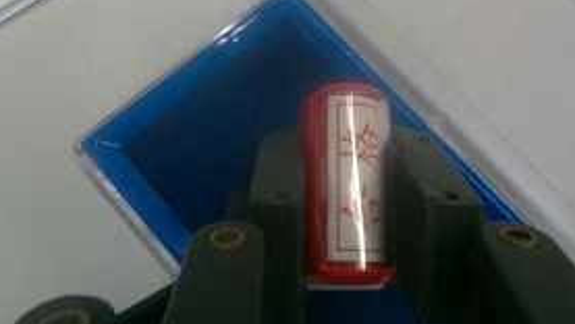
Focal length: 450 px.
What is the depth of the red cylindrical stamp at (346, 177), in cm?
9.1
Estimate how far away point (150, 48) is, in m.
0.157
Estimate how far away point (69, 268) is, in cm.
13.6
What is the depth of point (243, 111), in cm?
14.0
